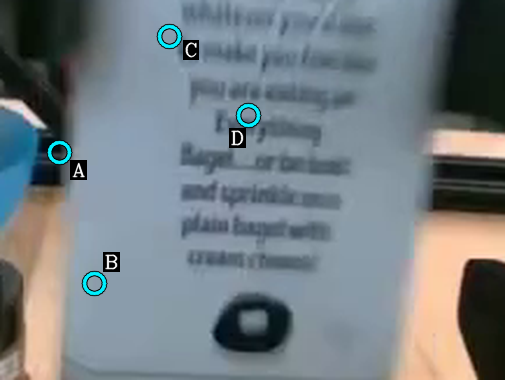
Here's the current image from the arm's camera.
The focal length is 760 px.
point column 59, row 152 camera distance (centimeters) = 59
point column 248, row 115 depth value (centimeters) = 9
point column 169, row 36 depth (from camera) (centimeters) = 8
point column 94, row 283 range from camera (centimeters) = 9
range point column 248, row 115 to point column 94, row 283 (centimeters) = 3
